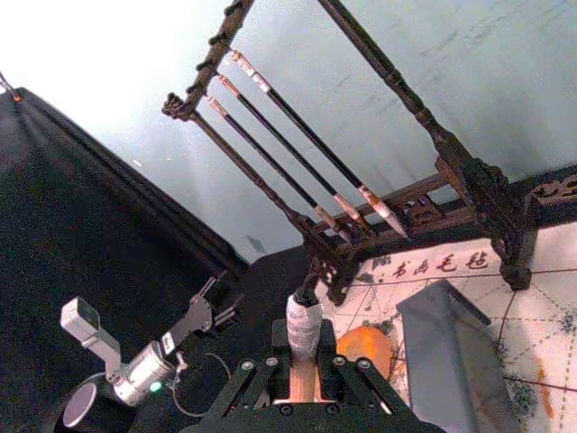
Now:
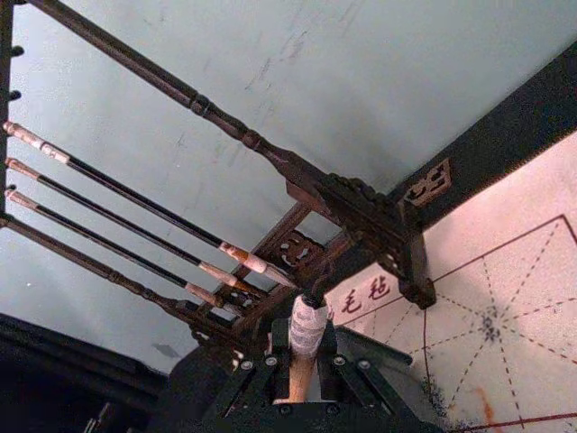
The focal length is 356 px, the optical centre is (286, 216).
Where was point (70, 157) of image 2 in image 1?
[271, 88]
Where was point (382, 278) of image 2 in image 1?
[484, 254]
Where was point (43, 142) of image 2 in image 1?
[255, 72]
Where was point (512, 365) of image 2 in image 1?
[575, 353]
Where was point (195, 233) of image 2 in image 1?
[343, 171]
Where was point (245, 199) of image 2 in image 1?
[378, 147]
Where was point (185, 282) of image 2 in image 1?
[316, 204]
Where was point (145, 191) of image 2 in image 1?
hidden
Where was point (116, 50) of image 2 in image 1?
[344, 20]
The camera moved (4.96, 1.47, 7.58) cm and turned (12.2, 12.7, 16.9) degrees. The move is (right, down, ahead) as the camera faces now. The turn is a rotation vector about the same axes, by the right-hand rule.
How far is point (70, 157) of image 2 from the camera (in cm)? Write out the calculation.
Match in image 1: (271, 88)
Lens distortion: small
Corrected for the turn = (271, 88) rotated by (-12.2, -12.7, -16.9) degrees = (168, 185)
Disparity in x = 168 - 70 = 98 px
Pixels from centre = 168 - 286 = -118 px
Depth = (focal length × move right - pixels from centre × move ahead) / disparity = (356 × 4.96 - (-118) × 7.58) / 98 = (1765.76 - (-894.44)) / 98 = 2660.2 / 98 = 27.1 cm
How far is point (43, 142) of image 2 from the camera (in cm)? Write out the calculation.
Match in image 1: (255, 72)
Lens distortion: small
Corrected for the turn = (255, 72) rotated by (-12.2, -12.7, -16.9) degrees = (147, 175)
Disparity in x = 147 - 43 = 104 px
Pixels from centre = 147 - 286 = -139 px
Depth = (focal length × move right - pixels from centre × move ahead) / disparity = (356 × 4.96 - (-139) × 7.58) / 104 = (1765.76 - (-1053.62)) / 104 = 2819.38 / 104 = 27.1 cm
